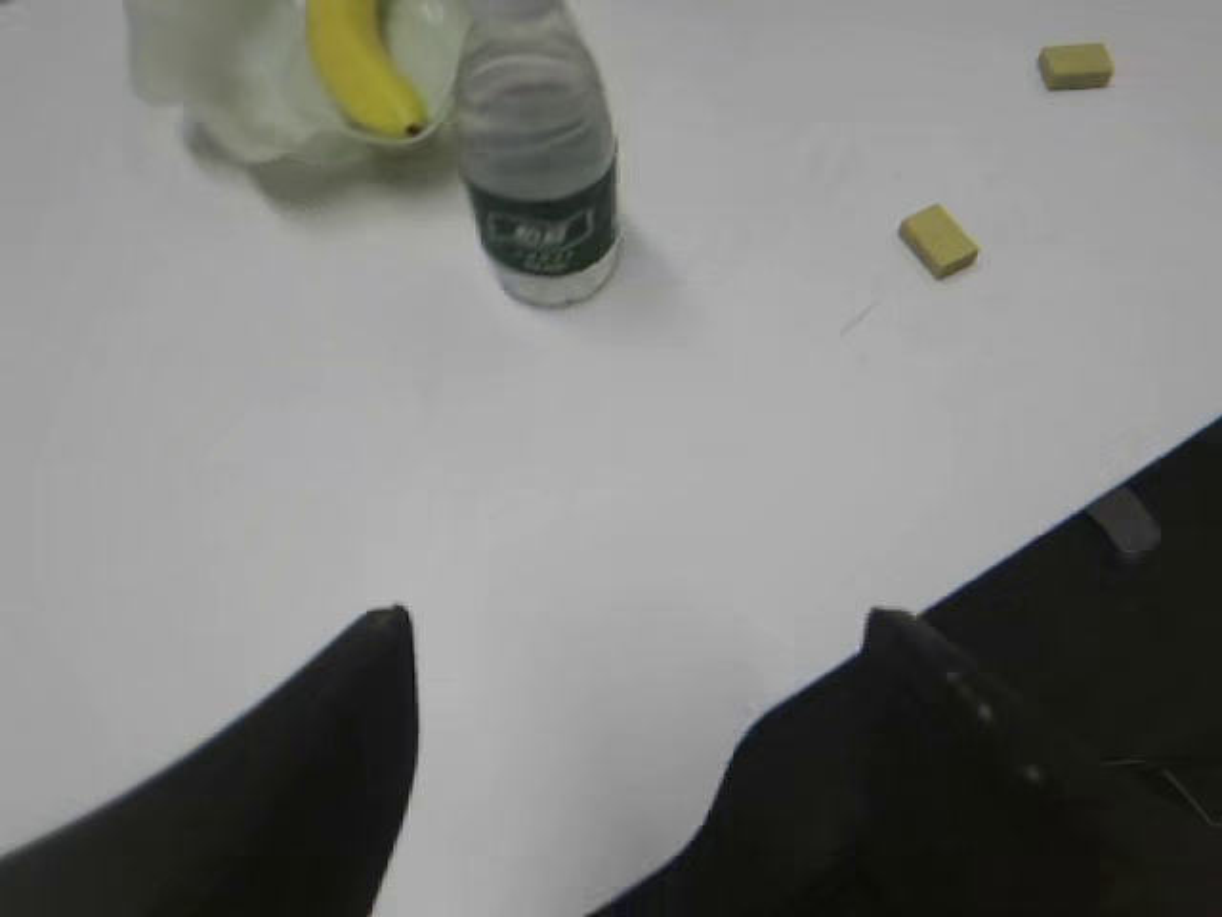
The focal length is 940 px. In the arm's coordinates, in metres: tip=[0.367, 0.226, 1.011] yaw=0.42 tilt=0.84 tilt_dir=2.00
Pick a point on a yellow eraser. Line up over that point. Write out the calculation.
Yellow eraser: at (930, 230)
Going straight down, the gripper lands at: (627, 821)
Gap right in the picture ≈ 0.142 m
Gap up in the picture ≈ 0.255 m
Picture right, in the arm's axes = (cos(yaw), sin(yaw)) = (cos(0.42), sin(0.42)) = (0.913, 0.408)
Picture up, in the arm's axes = (-sin(yaw), cos(yaw)) = (-0.408, 0.913)
Move = gap right * picture right + gap up * picture up = 0.142 * (0.913, 0.408) + 0.255 * (-0.408, 0.913) = (0.026, 0.291) m
Goal = tip + move = (0.367, 0.226) + (0.026, 0.291) = (0.393, 0.517) m
Length of the move = sqrt(0.026^2 + 0.291^2) = 0.292 m
Lined up before moving (within 0.02 m)? 0.292 >= 0.02, so no
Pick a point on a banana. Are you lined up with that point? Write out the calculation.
Banana: at (363, 81)
Going straight down, the gripper lands at: (627, 821)
Gap right in the picture ≈ -0.122 m
Gap up in the picture ≈ 0.317 m
Picture right, in the arm's axes = (cos(yaw), sin(yaw)) = (cos(0.42), sin(0.42)) = (0.913, 0.408)
Picture up, in the arm's axes = (-sin(yaw), cos(yaw)) = (-0.408, 0.913)
Move = gap right * picture right + gap up * picture up = -0.122 * (0.913, 0.408) + 0.317 * (-0.408, 0.913) = (-0.241, 0.240) m
Goal = tip + move = (0.367, 0.226) + (-0.241, 0.240) = (0.126, 0.466) m
Length of the move = sqrt((-0.241)^2 + 0.240^2) = 0.340 m
Lined up (within 0.02 m)? 0.340 >= 0.02, so no
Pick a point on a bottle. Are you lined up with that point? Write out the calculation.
Bottle: at (537, 134)
Going straight down, the gripper lands at: (627, 821)
Gap right in the picture ≈ -0.032 m
Gap up in the picture ≈ 0.222 m
Picture right, in the arm's axes = (cos(yaw), sin(yaw)) = (cos(0.42), sin(0.42)) = (0.913, 0.408)
Picture up, in the arm's axes = (-sin(yaw), cos(yaw)) = (-0.408, 0.913)
Move = gap right * picture right + gap up * picture up = -0.032 * (0.913, 0.408) + 0.222 * (-0.408, 0.913) = (-0.120, 0.190) m
Goal = tip + move = (0.367, 0.226) + (-0.120, 0.190) = (0.247, 0.416) m
Length of the move = sqrt((-0.120)^2 + 0.190^2) = 0.225 m
Lined up (within 0.02 m)? 0.225 >= 0.02, so no
